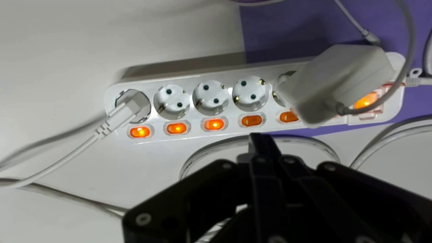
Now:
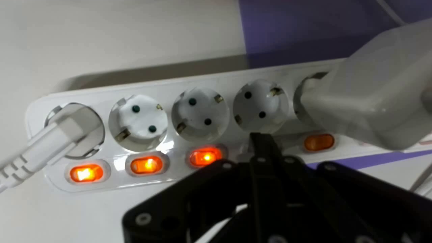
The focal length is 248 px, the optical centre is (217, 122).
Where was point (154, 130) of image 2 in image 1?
[180, 105]
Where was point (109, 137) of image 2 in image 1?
[154, 110]
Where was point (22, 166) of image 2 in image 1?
[107, 127]
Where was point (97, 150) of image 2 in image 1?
[146, 118]
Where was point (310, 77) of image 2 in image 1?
[284, 73]
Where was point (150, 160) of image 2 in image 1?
[179, 125]
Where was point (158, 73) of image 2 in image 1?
[183, 65]
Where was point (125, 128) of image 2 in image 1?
[162, 104]
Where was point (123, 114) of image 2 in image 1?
[160, 95]
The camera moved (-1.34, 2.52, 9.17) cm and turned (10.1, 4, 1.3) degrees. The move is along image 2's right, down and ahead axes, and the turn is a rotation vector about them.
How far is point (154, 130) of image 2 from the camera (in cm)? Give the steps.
In image 1: (180, 105)
Lens distortion: small
With the camera's turn undone = (180, 105) rotated by (-10.1, -4, -1.3) degrees = (162, 150)
Parallax in y = 150 - 130 = 20 px
Pixels from centre = 150 - 122 = 28 px
Depth = (focal length * move down - pixels from centre * move ahead) / parallax = (248 * 2.52 - 28 * 9.17) / 20 = (624.96 - 256.76) / 20 = 368.2 / 20 = 18.4 cm
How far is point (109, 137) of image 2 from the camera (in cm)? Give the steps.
In image 1: (154, 110)
Lens distortion: small
With the camera's turn undone = (154, 110) rotated by (-10.1, -4, -1.3) degrees = (135, 156)
Parallax in x = 135 - 109 = 26 px
Pixels from centre = 135 - 217 = -82 px
Depth = (focal length * move right - pixels from centre * move ahead) / parallax = (248 * (-1.34) - (-82) * 9.17) / 26 = (-332.32 - (-751.94)) / 26 = 419.62 / 26 = 16.1 cm
